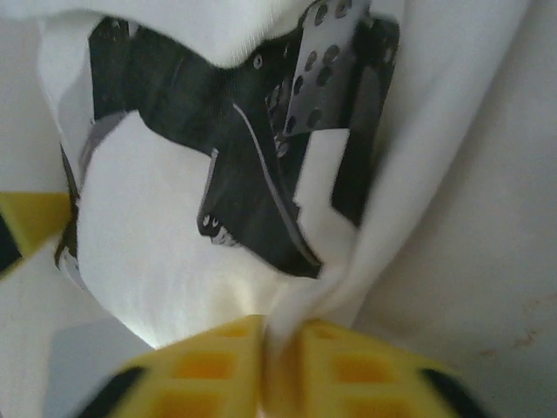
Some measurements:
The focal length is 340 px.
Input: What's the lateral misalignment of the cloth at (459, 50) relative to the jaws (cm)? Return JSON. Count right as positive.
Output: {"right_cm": 4.2}
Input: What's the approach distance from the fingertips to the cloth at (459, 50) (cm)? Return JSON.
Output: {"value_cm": 2.1}
